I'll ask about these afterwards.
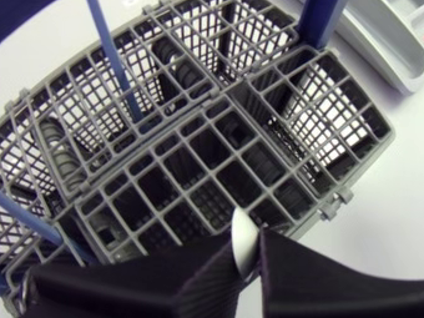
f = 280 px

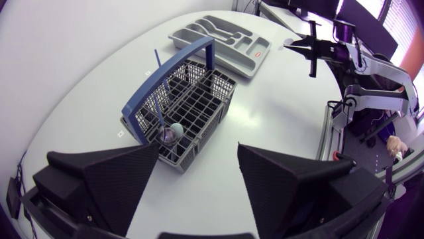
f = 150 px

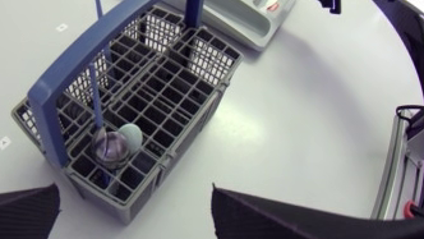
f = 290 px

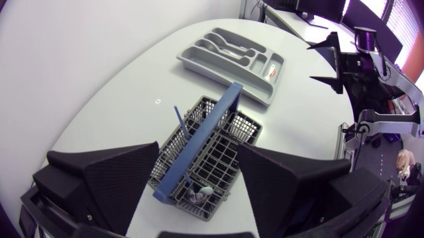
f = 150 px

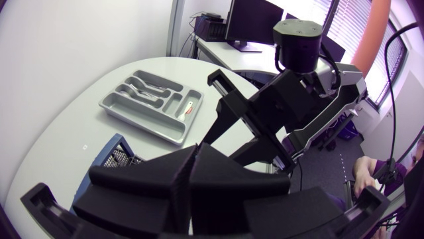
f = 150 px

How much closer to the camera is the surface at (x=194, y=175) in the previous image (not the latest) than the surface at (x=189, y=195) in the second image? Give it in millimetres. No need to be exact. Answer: 54 mm
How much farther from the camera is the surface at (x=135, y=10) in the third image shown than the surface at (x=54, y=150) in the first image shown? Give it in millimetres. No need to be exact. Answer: 67 mm
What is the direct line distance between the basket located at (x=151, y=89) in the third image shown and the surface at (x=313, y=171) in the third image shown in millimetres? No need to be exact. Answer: approx. 280 mm
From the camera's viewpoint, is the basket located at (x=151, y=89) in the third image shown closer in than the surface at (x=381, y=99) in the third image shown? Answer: yes
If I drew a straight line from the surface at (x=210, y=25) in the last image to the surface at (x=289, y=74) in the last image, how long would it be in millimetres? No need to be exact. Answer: approx. 1272 mm
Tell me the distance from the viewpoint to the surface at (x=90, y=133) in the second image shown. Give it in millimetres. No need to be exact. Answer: approx. 357 mm
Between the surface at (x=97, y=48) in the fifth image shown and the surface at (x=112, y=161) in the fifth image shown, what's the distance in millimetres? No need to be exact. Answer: approx. 609 mm
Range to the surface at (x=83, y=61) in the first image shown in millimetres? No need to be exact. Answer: approx. 141 mm
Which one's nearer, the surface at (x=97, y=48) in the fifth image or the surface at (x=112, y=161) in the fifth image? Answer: the surface at (x=112, y=161) in the fifth image
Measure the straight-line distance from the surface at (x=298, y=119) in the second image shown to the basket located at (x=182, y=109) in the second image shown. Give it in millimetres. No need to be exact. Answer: approx. 368 mm
